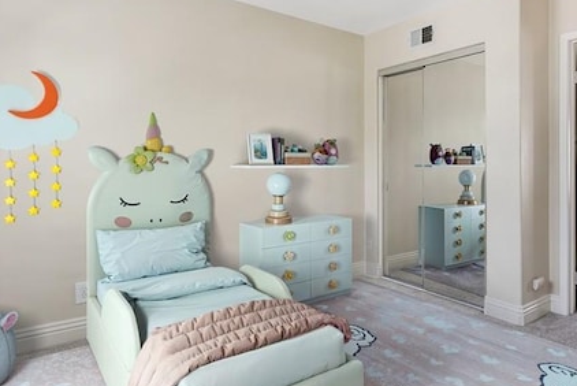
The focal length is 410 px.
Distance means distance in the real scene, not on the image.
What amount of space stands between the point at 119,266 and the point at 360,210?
2398mm

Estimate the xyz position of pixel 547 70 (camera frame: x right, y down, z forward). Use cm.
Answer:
(198, -93, 292)

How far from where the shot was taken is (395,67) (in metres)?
3.84

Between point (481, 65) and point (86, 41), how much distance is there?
2.85m

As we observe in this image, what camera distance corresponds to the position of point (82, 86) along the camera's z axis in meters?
2.75

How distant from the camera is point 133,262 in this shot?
8.50ft

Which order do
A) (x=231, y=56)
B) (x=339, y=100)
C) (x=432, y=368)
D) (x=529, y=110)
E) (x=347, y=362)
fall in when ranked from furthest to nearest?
(x=339, y=100), (x=231, y=56), (x=529, y=110), (x=432, y=368), (x=347, y=362)

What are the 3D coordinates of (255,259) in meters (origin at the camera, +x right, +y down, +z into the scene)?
(-0.25, 0.51, 3.30)

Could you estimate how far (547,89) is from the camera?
2.93 metres

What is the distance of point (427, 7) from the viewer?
333 cm

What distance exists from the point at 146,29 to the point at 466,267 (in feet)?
10.3

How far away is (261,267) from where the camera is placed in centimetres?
325

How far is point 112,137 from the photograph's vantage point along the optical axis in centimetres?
286

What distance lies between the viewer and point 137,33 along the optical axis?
2918mm

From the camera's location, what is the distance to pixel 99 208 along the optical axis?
9.13 ft

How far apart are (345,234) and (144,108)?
6.28ft

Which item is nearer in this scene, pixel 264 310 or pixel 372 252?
pixel 264 310

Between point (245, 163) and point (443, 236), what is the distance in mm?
1878

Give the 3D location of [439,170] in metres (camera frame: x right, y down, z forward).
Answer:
(1.37, -0.20, 3.59)

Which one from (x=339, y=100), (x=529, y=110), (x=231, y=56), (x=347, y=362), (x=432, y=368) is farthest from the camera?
(x=339, y=100)

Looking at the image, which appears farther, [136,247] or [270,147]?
[270,147]

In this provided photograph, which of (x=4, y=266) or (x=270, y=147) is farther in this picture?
(x=270, y=147)

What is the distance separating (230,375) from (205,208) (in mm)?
1792
